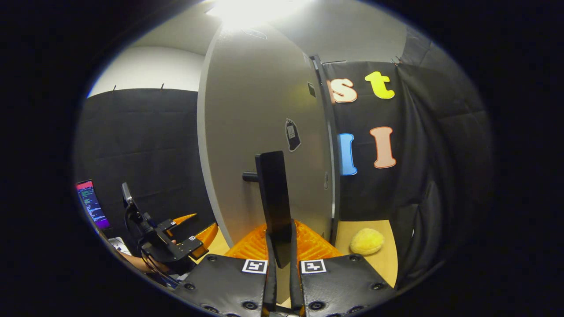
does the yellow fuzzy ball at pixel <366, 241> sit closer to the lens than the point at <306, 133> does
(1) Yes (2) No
(2)
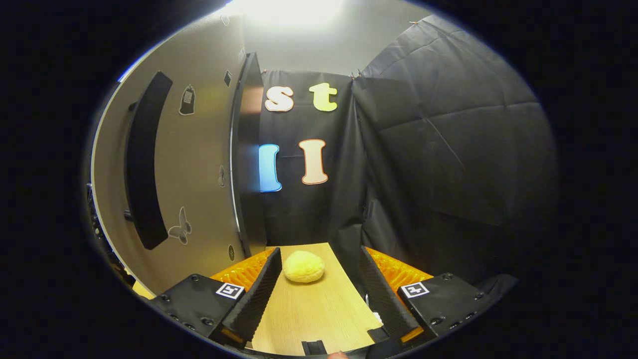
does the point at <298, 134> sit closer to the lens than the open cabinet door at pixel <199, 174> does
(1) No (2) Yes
(1)
